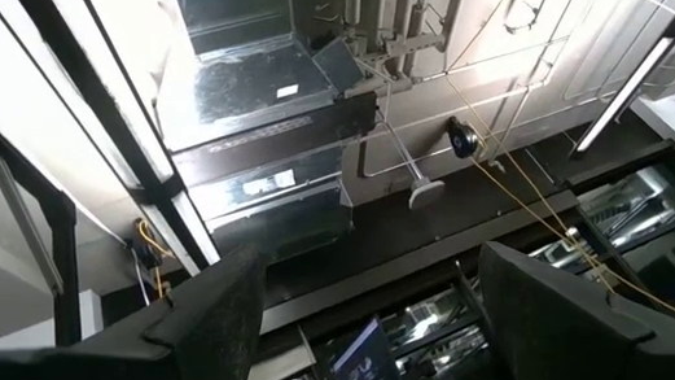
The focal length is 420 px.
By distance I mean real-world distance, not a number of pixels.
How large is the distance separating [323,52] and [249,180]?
998mm

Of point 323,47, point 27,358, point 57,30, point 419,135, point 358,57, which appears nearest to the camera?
point 27,358

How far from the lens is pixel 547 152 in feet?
15.12

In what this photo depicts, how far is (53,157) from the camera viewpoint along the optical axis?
2276mm

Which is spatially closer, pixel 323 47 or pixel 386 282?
pixel 323 47

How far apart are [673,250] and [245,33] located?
4.87m

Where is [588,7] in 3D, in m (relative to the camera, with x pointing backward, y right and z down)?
(-3.049, 1.857, -1.351)

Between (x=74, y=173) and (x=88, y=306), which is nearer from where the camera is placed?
(x=74, y=173)

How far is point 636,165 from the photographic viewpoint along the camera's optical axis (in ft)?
15.41

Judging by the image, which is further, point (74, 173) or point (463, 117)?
point (463, 117)

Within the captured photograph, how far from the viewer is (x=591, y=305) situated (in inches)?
2.77

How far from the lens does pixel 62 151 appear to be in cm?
227.0

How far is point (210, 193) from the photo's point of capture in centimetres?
252.7

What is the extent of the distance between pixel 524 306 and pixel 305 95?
86.56 inches

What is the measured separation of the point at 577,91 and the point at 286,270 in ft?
10.54

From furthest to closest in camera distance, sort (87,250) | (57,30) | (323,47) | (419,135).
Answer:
(419,135)
(87,250)
(323,47)
(57,30)

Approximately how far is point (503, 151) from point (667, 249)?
1.99 meters

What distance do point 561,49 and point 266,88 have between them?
2.58 metres

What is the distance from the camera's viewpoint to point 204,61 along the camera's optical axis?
168.3cm

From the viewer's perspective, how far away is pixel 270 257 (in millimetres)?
3463

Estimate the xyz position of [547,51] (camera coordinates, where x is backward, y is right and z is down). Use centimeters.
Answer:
(-329.0, 166.4, -110.1)

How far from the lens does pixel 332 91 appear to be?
2277mm

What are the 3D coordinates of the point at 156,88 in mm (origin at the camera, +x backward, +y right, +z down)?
(-2127, -922, -515)
